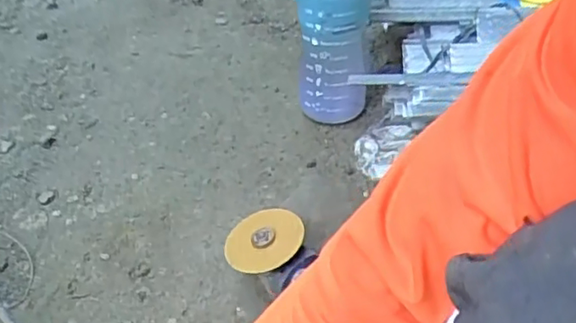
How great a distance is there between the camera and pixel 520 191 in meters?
0.257

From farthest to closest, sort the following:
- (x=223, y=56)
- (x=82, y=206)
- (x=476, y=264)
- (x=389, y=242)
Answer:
(x=223, y=56) → (x=82, y=206) → (x=389, y=242) → (x=476, y=264)

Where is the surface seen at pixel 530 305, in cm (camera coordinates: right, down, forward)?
(7.5, 4.4, 18.7)

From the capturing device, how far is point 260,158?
3.163ft

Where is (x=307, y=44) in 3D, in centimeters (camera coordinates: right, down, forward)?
(3.0, -17.8, 92.0)

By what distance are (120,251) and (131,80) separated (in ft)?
1.491

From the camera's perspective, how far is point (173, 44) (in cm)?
128.4

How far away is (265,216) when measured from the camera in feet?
2.429

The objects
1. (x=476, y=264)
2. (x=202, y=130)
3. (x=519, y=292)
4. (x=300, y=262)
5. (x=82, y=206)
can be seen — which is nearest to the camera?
(x=519, y=292)

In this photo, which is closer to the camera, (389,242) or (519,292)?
(519,292)

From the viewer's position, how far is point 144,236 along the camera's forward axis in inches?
33.34

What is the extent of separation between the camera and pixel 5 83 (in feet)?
3.917

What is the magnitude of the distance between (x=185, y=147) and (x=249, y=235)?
1.044 feet

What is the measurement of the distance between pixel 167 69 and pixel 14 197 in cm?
40.4

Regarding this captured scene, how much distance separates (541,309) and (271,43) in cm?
108.8

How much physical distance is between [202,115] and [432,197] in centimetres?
79.5

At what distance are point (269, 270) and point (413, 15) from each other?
0.522m

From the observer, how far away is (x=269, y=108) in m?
1.053

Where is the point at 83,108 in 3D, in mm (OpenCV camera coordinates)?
(-380, -99, 1113)

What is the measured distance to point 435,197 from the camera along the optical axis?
28.8cm

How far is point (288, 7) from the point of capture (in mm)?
1325

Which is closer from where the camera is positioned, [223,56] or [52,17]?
[223,56]
